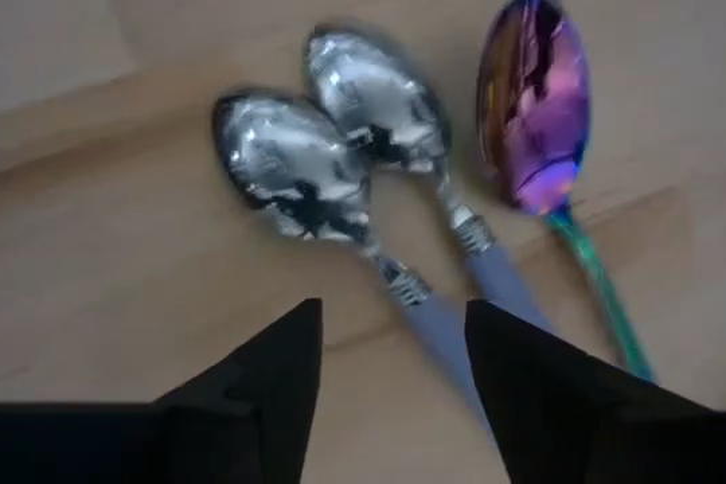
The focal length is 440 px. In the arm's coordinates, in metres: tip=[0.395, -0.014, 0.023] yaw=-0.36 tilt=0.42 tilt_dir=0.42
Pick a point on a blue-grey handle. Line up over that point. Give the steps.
Blue-grey handle: at (494, 270)
Where the gripper would land: (363, 300)
Error right in the picture ≈ 0.045 m
Error up in the picture ≈ 0.008 m
Picture right, in the arm's axes = (cos(yaw), sin(yaw)) = (cos(-0.36), sin(-0.36)) = (0.936, -0.352)
Picture up, in the arm's axes = (-sin(yaw), cos(yaw)) = (0.352, 0.936)
Move = error right × picture right + error up × picture up = 0.045 × (0.936, -0.352) + 0.008 × (0.352, 0.936) = (0.045, -0.008) m
New position = tip + move = (0.395, -0.014) + (0.045, -0.008) = (0.440, -0.022) m
Length of the move = √(0.045² + (-0.008)²) = 0.046 m
Lined up before the move (within 0.02 m)? 0.046 ≥ 0.02, so no
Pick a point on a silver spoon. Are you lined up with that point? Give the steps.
Silver spoon: at (371, 92)
Where the gripper would land: (363, 300)
Error right in the picture ≈ 0.001 m
Error up in the picture ≈ 0.063 m
Picture right, in the arm's axes = (cos(yaw), sin(yaw)) = (cos(-0.36), sin(-0.36)) = (0.936, -0.352)
Picture up, in the arm's axes = (-sin(yaw), cos(yaw)) = (0.352, 0.936)
Move = error right × picture right + error up × picture up = 0.001 × (0.936, -0.352) + 0.063 × (0.352, 0.936) = (0.023, 0.059) m
New position = tip + move = (0.395, -0.014) + (0.023, 0.059) = (0.418, 0.045) m
Length of the move = √(0.023² + 0.059²) = 0.063 m
Lined up (within 0.02 m)? 0.063 ≥ 0.02, so no
